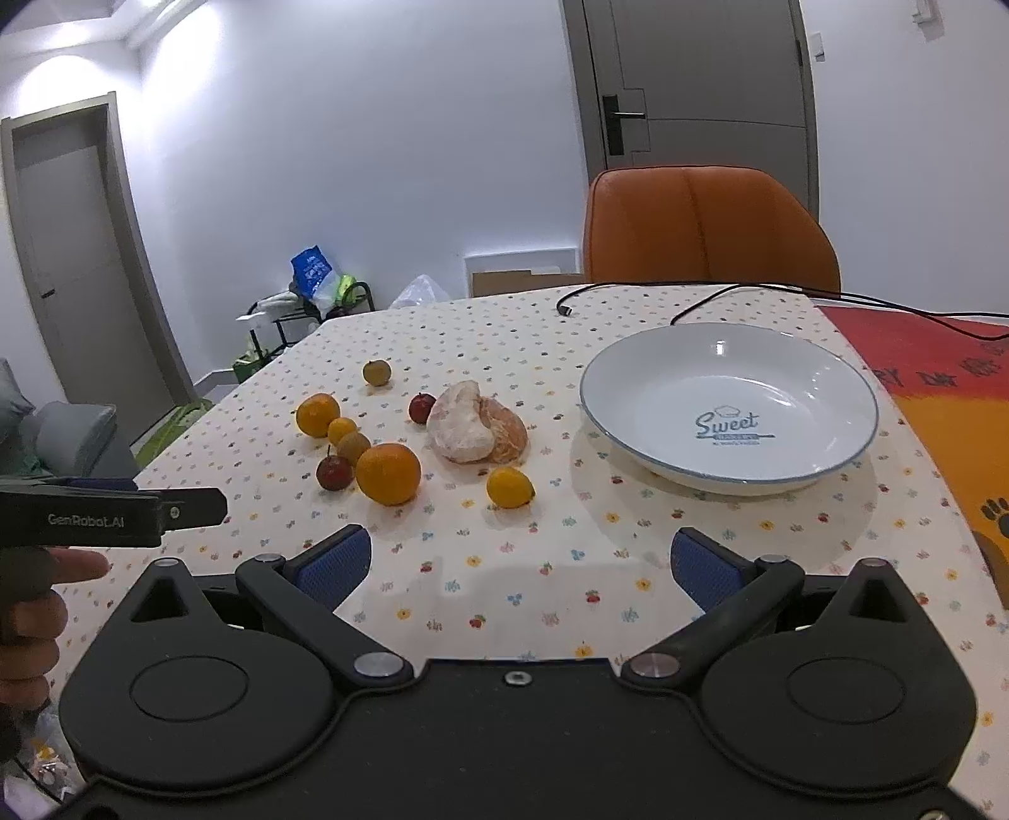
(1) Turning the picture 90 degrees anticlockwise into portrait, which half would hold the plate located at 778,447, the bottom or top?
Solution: top
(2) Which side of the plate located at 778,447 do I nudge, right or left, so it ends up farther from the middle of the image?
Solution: left
